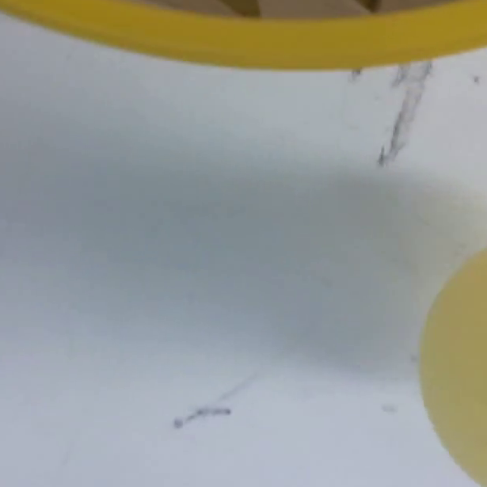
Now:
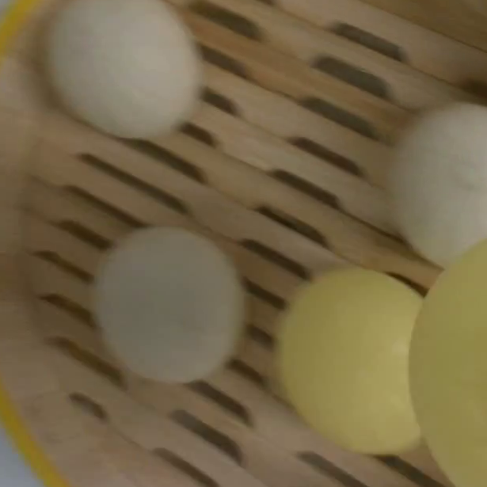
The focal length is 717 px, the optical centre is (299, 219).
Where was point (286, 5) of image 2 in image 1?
out of view
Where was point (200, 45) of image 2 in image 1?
out of view
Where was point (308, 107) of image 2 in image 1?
out of view
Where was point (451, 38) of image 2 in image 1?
out of view
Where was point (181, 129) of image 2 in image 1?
out of view
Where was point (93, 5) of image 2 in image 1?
out of view
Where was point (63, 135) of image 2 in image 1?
out of view
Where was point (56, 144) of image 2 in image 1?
out of view
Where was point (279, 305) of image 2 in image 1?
out of view
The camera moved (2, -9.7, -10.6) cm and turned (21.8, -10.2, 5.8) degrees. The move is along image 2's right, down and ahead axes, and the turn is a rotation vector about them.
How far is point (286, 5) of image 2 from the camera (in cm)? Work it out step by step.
Match in image 1: out of view, so can't triangulate
Depth: about 25.6 cm
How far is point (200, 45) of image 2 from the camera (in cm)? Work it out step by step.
Match in image 1: out of view, so can't triangulate
Depth: about 26.6 cm
